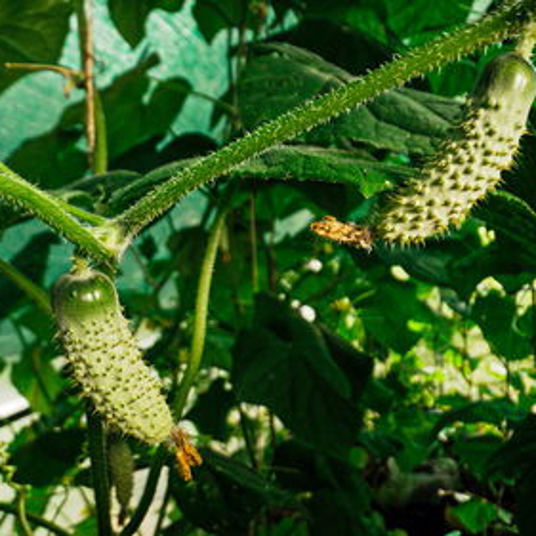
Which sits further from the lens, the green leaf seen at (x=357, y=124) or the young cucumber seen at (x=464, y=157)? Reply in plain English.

It would be the green leaf.

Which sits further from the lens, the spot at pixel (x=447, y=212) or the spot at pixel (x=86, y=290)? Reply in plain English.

It would be the spot at pixel (x=86, y=290).

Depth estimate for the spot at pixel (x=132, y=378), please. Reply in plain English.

Close to 252 mm.

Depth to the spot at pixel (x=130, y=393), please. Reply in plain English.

About 249 mm from the camera.

